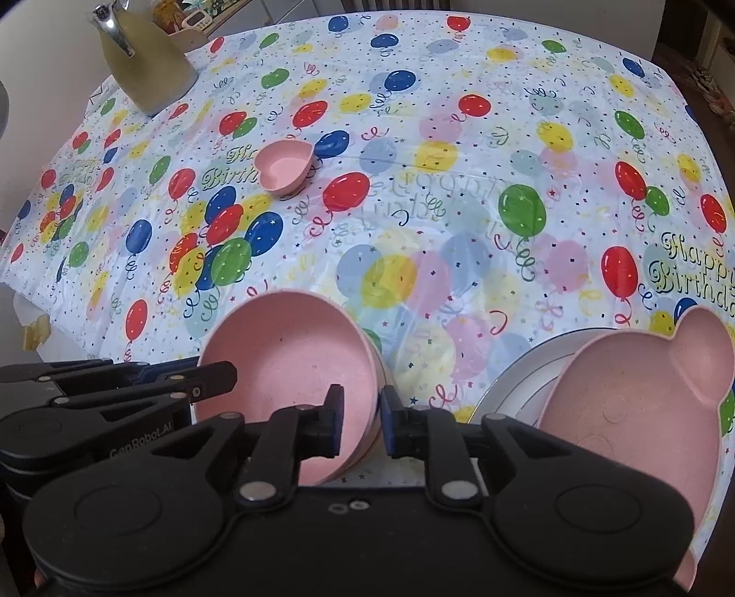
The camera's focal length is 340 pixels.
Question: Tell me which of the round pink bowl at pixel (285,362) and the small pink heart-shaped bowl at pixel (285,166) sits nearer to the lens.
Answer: the round pink bowl

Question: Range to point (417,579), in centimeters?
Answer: about 3.7 centimeters

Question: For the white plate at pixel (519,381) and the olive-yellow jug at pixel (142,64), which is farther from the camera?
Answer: the olive-yellow jug

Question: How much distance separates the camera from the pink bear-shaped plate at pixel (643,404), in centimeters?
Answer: about 17.1 centimeters

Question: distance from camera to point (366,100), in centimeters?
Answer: about 35.4 centimeters

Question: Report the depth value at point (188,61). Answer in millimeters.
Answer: about 479 millimeters

